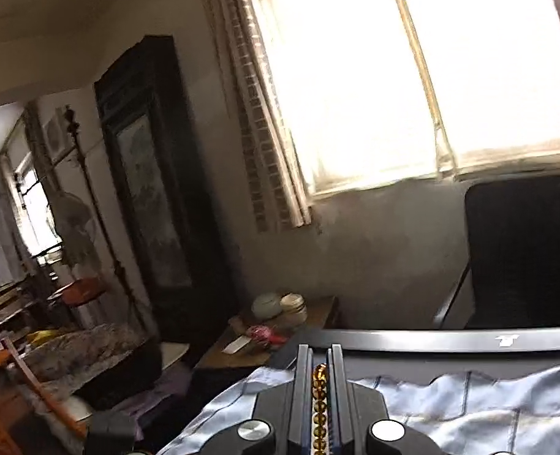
Depth of the spot at (103, 3) from the viewer? Answer in meters.
Answer:
1.88
From the viewpoint of this shot, is the spot at (375, 319) under 0.69 m away? Reply YES or NO.
Answer:
NO
In terms of distance from the camera, does the spot at (480, 125) exceed the spot at (173, 176)? Reply YES or NO.
Answer:
NO
How much farther than the spot at (407, 79) is the spot at (133, 32) from the camera? Answer in meters.
Answer:
0.64
Report the depth value at the spot at (272, 5). Answer in meters.
Answer:
1.42
